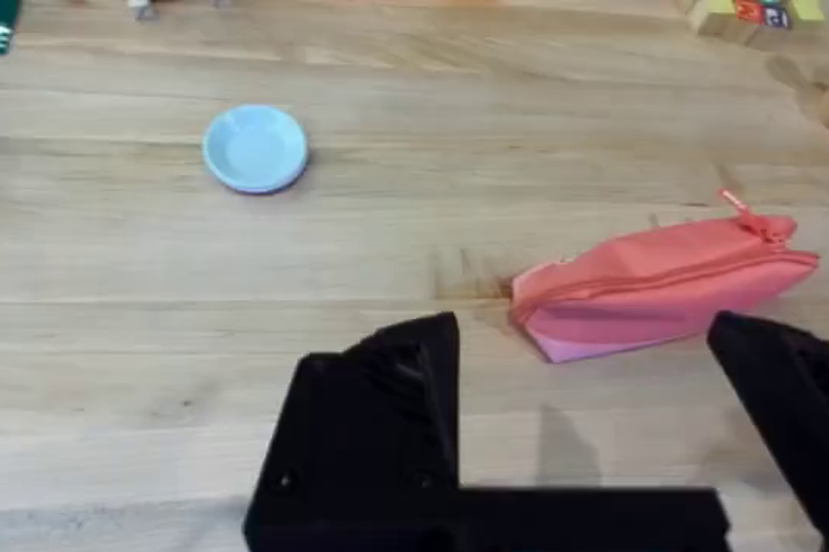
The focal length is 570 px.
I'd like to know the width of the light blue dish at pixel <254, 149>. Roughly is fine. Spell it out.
eighty-two millimetres
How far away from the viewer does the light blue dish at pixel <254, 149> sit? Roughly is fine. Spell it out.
four hundred sixty-five millimetres
